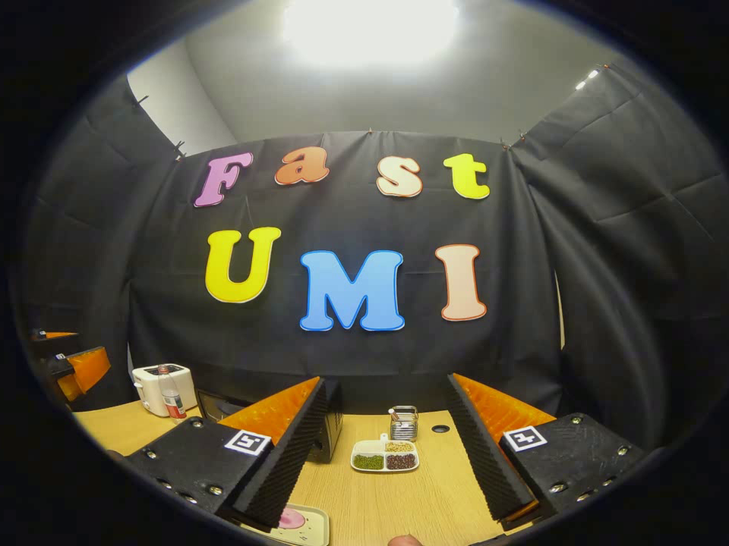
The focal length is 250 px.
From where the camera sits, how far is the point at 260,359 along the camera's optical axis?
696 millimetres

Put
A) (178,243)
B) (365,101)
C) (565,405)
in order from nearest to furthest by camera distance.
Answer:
(565,405) → (178,243) → (365,101)

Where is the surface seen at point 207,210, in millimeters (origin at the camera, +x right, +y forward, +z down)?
(-643, 807, -290)

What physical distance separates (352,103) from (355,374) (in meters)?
2.033

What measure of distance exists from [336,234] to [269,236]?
0.749ft

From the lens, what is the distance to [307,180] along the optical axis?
808 mm

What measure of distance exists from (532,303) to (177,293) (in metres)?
1.317

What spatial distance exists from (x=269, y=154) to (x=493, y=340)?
117.3cm

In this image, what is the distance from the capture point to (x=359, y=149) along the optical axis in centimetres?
83.8

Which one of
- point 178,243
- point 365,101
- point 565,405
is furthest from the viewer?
point 365,101

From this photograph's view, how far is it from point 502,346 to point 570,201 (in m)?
0.628

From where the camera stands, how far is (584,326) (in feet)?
1.695

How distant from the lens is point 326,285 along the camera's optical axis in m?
0.728

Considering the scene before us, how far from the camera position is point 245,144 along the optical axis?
87.7cm

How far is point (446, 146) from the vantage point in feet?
2.745

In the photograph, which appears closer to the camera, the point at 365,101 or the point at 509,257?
the point at 509,257

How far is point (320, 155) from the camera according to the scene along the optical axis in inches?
32.83

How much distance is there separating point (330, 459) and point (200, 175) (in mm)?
1294

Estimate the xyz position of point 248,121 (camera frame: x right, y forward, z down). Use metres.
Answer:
(-1.149, 1.694, -1.647)

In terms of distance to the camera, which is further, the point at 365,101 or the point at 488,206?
the point at 365,101

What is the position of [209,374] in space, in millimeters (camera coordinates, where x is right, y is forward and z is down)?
(-581, 688, 415)

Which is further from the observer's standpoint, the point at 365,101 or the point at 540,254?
the point at 365,101

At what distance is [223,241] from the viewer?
2.531ft
